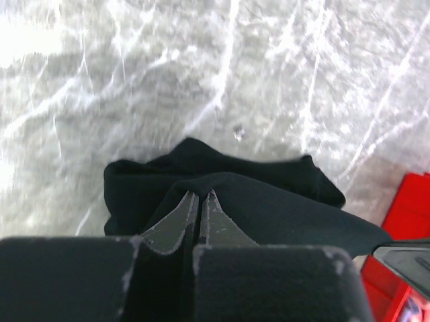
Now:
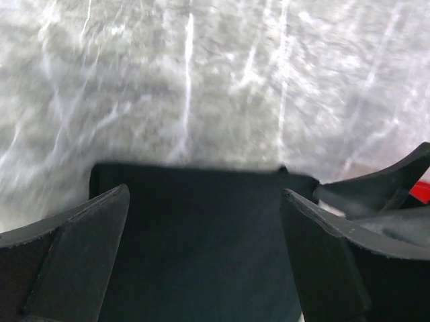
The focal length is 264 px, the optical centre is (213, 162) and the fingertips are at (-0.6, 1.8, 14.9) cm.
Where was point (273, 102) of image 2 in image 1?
[305, 73]
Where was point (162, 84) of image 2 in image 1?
[207, 38]
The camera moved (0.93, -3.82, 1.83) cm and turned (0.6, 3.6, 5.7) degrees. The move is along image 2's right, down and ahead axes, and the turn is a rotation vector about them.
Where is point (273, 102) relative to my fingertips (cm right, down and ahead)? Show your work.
In image 1: (305, 73)
Lens distortion: small
With the camera's turn undone = (305, 73) rotated by (-0.6, -3.6, -5.7) degrees = (278, 70)
Shift in y = 70 − 102 = -32 px
Pixels from centre = 70 − 162 = -92 px
Depth = (focal length × move down − pixels from centre × move ahead) ÷ shift = (264 × (-3.82) − (-92) × 1.83) ÷ (-32) = (-1008.48 − (-168.36)) ÷ (-32) = -840.12 ÷ (-32) = 26.3 cm
Right of the camera = (x − centre x) × depth ÷ focal length = (273 − 213) × 26.3 ÷ 264 = 6.0 cm
Down from the camera = (y − centre y) × depth ÷ focal length = (102 − 162) × 26.3 ÷ 264 = -6.0 cm
From the fingertips = (right, down, depth) − fingertips = (6.0, -6.0, 26.3) − (-0.6, 1.8, 14.9) = (6.6, -7.8, 11.4) cm
Would the fingertips close on that exact spot? no
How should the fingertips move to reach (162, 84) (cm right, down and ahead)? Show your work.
In image 1: (207, 38)
Lens distortion: small
With the camera's turn undone = (207, 38) rotated by (-0.6, -3.6, -5.7) degrees = (178, 43)
Shift in y = 43 − 84 = -41 px
Pixels from centre = 43 − 162 = -119 px
Depth = (focal length × move down − pixels from centre × move ahead) ÷ shift = (264 × (-3.82) − (-119) × 1.83) ÷ (-41) = (-1008.48 − (-217.77)) ÷ (-41) = -790.71 ÷ (-41) = 19.3 cm
Right of the camera = (x − centre x) × depth ÷ focal length = (162 − 213) × 19.3 ÷ 264 = -3.7 cm
Down from the camera = (y − centre y) × depth ÷ focal length = (84 − 162) × 19.3 ÷ 264 = -5.7 cm
From the fingertips = (right, down, depth) − fingertips = (-3.7, -5.7, 19.3) − (-0.6, 1.8, 14.9) = (-3.1, -7.5, 4.4) cm
Would the fingertips close on that exact spot? no
